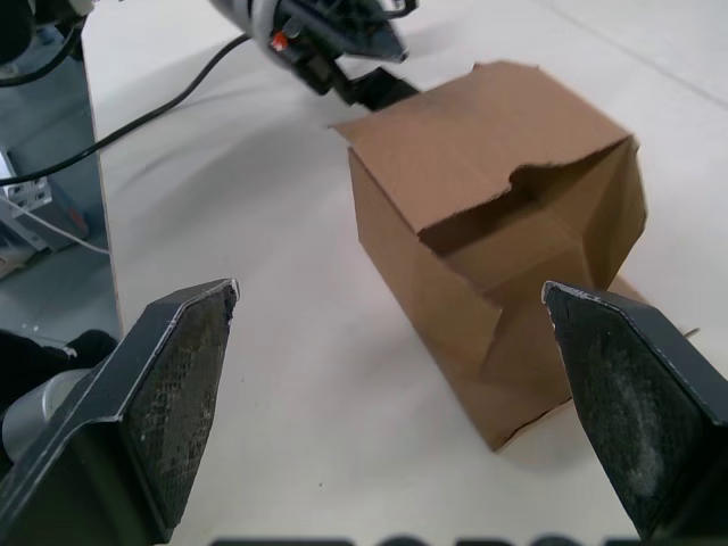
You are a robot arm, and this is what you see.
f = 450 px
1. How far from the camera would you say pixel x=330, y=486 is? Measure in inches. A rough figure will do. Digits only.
7
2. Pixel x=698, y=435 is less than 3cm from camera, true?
No.
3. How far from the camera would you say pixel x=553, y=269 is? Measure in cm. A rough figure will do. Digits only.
22
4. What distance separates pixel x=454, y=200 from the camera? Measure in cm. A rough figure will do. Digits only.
18
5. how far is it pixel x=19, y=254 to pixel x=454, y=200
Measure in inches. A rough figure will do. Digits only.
49
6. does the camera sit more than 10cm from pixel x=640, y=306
No.
